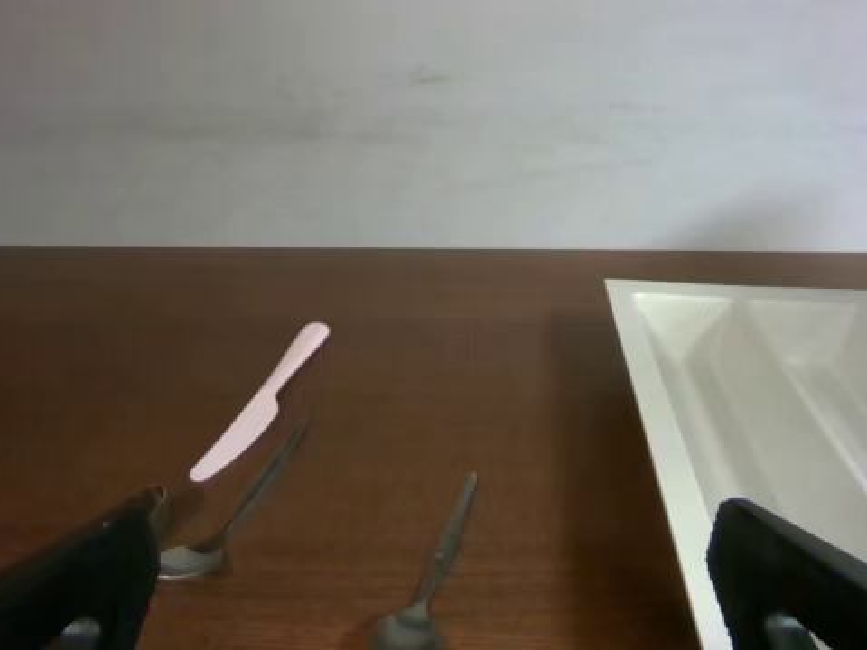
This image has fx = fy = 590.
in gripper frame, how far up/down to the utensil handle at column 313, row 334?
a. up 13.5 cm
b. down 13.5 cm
b
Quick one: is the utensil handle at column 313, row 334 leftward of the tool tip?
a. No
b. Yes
b
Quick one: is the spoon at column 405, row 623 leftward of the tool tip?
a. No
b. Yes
b
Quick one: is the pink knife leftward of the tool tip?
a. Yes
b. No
a
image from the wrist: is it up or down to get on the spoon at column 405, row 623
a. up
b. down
b
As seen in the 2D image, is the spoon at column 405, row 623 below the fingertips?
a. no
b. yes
b
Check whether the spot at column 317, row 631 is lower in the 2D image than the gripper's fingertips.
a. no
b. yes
b
